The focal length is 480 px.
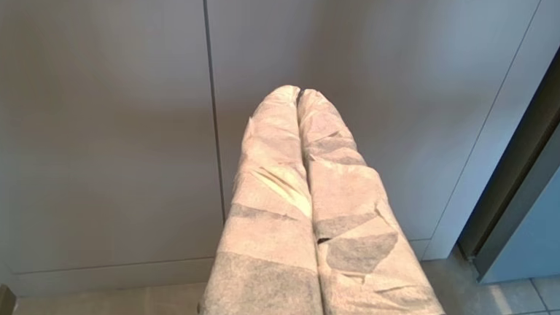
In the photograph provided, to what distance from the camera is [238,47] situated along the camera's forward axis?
64.9cm

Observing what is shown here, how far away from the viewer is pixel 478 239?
3.680 feet

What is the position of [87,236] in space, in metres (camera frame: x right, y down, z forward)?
(-0.384, 0.157, 0.937)

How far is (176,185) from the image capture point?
2.810 feet

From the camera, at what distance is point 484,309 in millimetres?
1137

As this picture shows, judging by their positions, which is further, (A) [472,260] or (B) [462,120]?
(A) [472,260]

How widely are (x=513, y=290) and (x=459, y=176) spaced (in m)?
0.40

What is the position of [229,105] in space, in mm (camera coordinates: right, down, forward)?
(-79, -82, 730)

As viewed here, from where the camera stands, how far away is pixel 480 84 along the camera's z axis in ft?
2.56

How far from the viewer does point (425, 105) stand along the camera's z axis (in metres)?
0.80

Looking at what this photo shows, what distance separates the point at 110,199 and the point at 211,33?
40.2cm

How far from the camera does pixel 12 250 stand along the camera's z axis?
36.69 inches

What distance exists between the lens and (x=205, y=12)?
59.9 cm

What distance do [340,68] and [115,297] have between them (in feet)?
2.54

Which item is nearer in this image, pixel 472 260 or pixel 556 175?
pixel 556 175

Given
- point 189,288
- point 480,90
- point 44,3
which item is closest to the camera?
point 44,3

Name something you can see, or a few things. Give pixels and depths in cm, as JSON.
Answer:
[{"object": "cabinet doors", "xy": [80, 46], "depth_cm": 60.7}]

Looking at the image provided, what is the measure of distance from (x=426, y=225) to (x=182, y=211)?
0.55m
